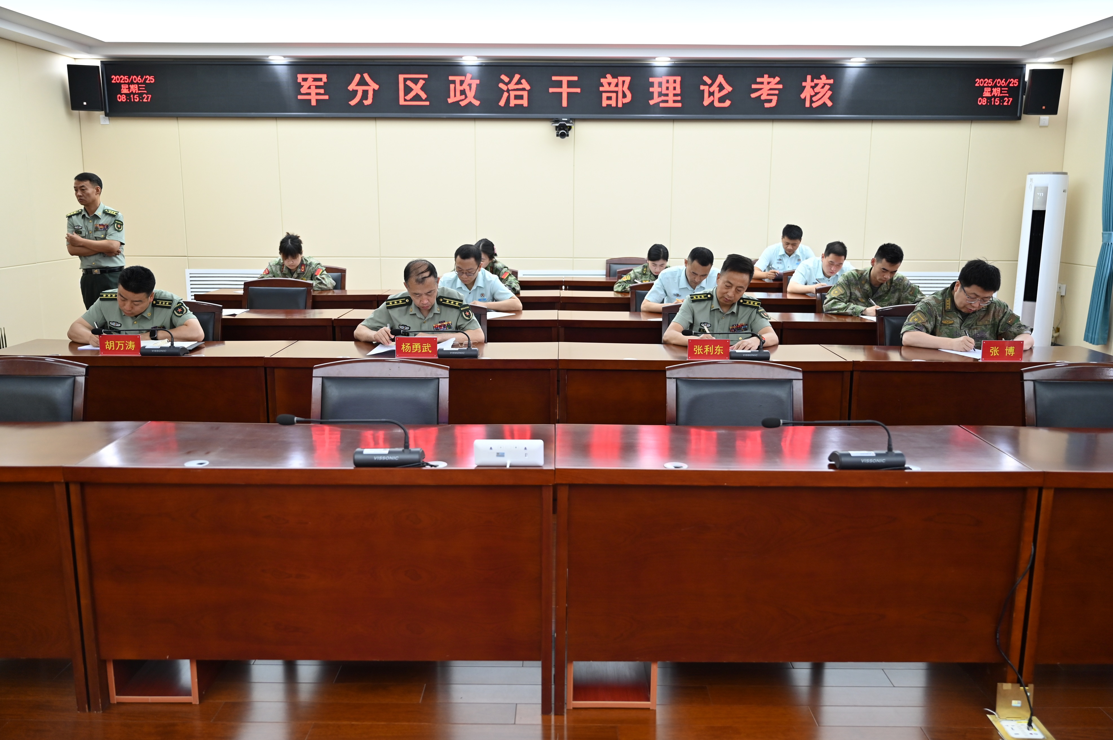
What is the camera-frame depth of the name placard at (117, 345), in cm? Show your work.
Edges: (99, 344), (140, 345)
Real span across the view ~ 20.0 cm
Span in pixels = sqrt((140 - 99)**2 + (345 - 344)**2) = 41 px
Focal length ~ 930 px
Distance from the camera = focal length * real span / span in pixels = 930 * 20.0 / 41 = 453.7 cm
